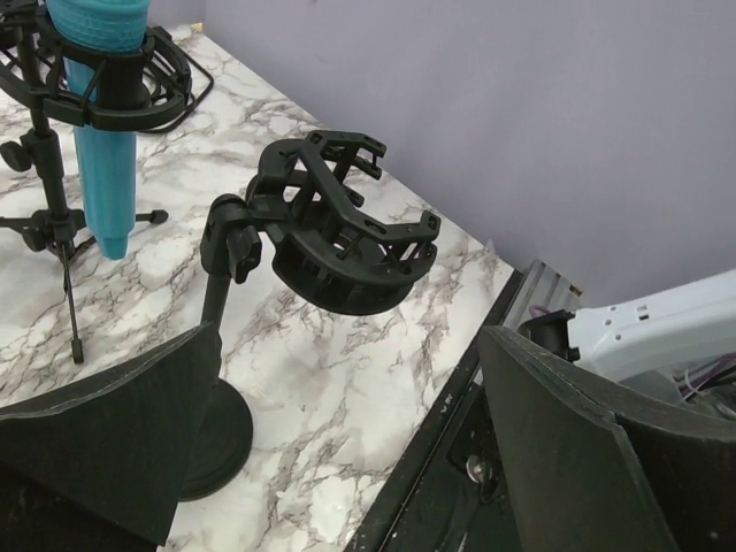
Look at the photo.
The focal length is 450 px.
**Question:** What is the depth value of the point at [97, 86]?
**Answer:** 0.224 m

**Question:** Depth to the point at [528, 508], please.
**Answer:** 0.106 m

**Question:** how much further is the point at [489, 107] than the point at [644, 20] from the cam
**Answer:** 0.139 m

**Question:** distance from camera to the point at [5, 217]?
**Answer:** 0.452 m

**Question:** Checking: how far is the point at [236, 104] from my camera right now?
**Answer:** 0.712 m

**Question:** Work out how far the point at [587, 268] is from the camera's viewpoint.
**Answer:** 0.713 m

